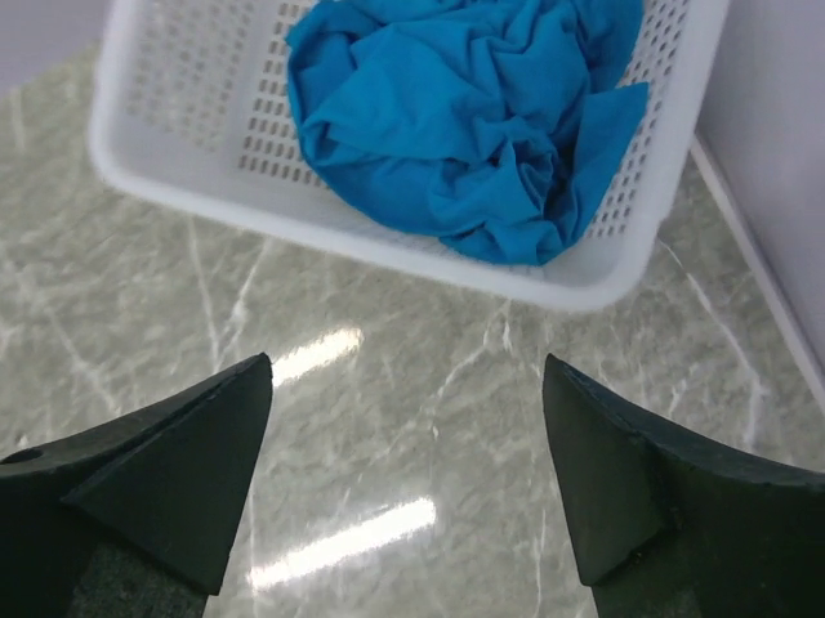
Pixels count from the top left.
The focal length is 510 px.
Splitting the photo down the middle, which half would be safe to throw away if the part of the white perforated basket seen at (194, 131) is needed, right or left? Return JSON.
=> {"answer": "right"}
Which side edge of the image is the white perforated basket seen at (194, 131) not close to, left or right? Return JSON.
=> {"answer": "right"}
